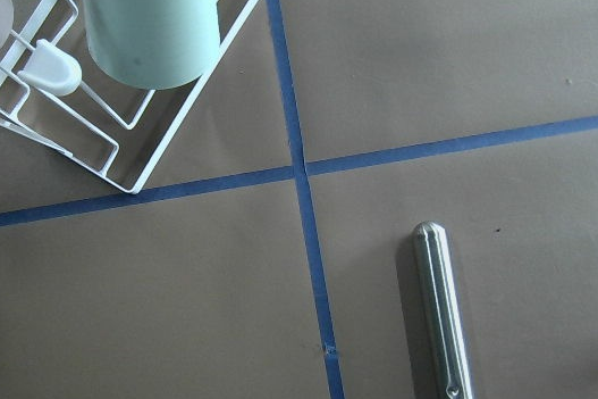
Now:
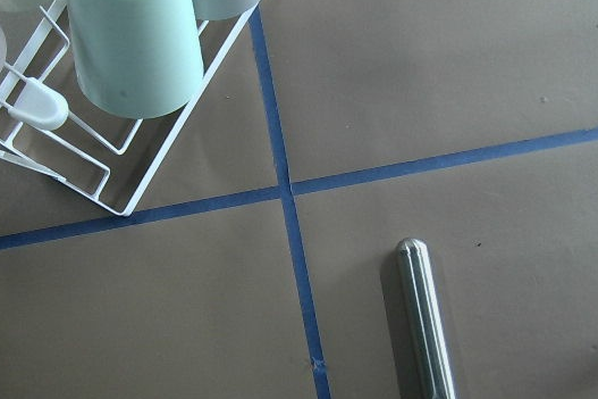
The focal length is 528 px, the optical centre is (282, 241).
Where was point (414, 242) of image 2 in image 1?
[432, 226]
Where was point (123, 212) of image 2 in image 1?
[131, 189]
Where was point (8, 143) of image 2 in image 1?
[13, 116]
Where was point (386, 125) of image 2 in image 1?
[405, 105]
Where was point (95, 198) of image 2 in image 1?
[103, 174]
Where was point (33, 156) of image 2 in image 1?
[39, 129]
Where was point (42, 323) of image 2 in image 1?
[46, 302]
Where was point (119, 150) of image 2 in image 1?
[129, 125]
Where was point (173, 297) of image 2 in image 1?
[181, 278]
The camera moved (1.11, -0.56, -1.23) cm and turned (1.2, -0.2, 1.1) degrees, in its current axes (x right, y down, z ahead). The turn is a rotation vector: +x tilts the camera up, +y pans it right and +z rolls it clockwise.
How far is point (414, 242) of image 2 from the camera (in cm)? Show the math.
Match in image 1: (432, 226)
Lens distortion: small
Without the rotation = (432, 226) rotated by (-1.2, 0.2, -1.1) degrees = (434, 234)
Disparity in x = 434 - 414 = 20 px
Pixels from centre = 434 - 282 = 152 px
Depth = (focal length × move right - pixels from centre × move ahead) / disparity = (528 × 1.11 - 152 × (-1.23)) / 20 = (586.08 - (-186.96)) / 20 = 773.04 / 20 = 38.7 cm
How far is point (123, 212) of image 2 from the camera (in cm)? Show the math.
Match in image 1: (131, 189)
Lens distortion: small
Without the rotation = (131, 189) rotated by (-1.2, 0.2, -1.1) degrees = (132, 203)
Disparity in x = 132 - 123 = 9 px, too small to triangulate
Depth by eye ≈ 39.7 cm
